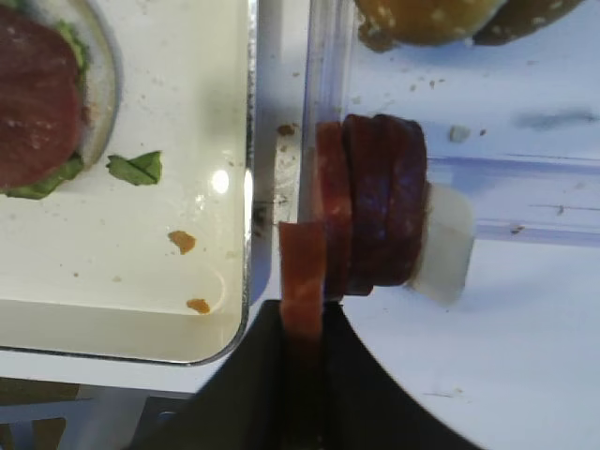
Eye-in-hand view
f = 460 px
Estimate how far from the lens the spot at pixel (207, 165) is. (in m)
0.193 metres
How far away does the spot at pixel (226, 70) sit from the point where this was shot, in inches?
7.0 inches
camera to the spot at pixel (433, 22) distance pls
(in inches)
4.4 inches
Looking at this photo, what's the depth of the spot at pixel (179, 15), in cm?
17.3 centimetres
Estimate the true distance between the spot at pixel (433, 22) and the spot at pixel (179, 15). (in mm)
103 millimetres
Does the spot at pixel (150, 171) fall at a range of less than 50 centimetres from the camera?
Yes
